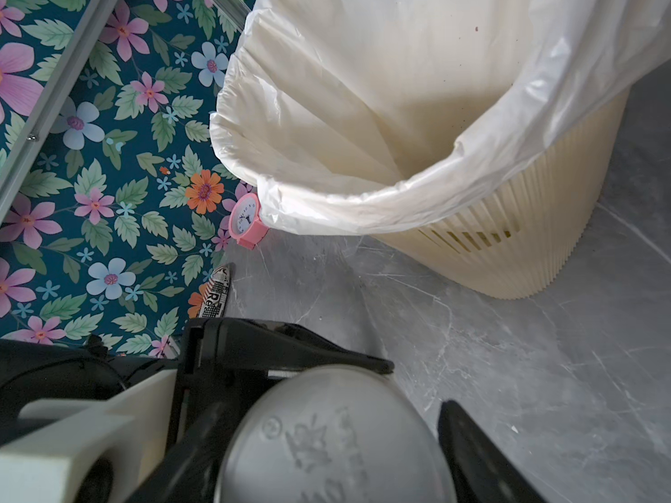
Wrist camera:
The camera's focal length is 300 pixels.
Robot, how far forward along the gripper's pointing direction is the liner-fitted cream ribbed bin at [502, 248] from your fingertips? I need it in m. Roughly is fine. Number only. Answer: 0.11
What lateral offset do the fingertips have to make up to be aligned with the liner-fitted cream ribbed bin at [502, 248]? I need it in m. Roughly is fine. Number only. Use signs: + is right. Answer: +0.11
